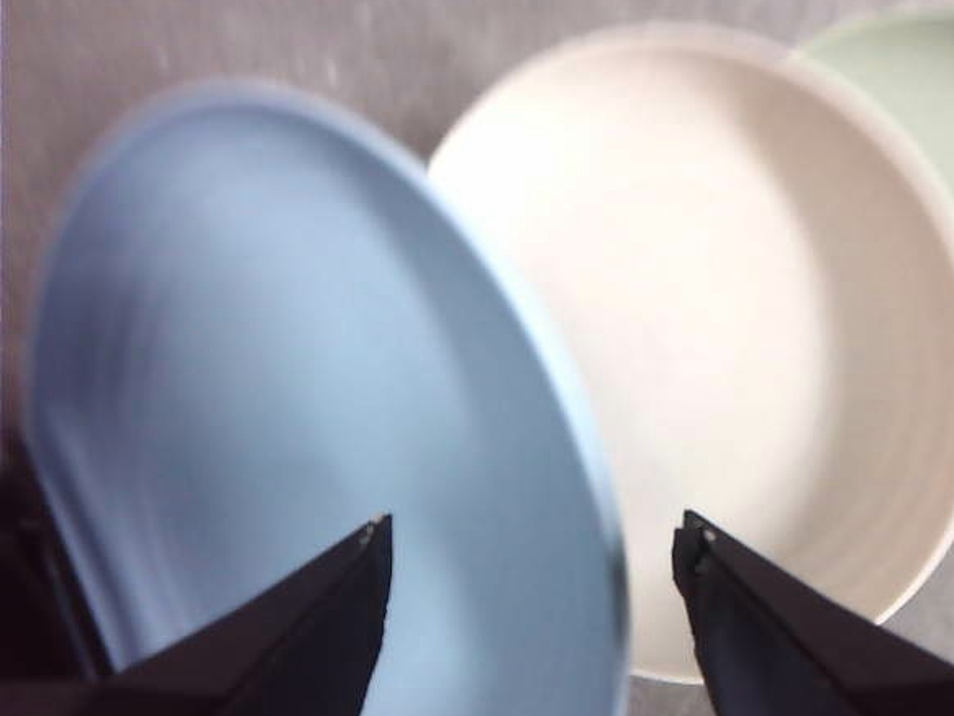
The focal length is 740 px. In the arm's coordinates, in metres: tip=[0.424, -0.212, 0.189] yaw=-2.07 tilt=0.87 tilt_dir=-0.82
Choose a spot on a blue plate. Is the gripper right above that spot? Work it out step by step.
Blue plate: at (282, 354)
Where the gripper would land: (475, 580)
Error right in the picture ≈ -0.048 m
Error up in the picture ≈ 0.059 m
Picture right, in the arm's axes = (cos(yaw), sin(yaw)) = (cos(-2.07), sin(-2.07)) = (-0.479, -0.878)
Picture up, in the arm's axes = (-sin(yaw), cos(yaw)) = (0.878, -0.479)
Move = error right * picture right + error up * picture up = -0.048 * (-0.479, -0.878) + 0.059 * (0.878, -0.479) = (0.075, 0.014) m
Goal = tip + move = (0.424, -0.212) + (0.075, 0.014) = (0.499, -0.198) m
Length of the move = sqrt(0.075^2 + 0.014^2) = 0.076 m
Lined up (within 0.02 m)? 0.076 >= 0.02, so no
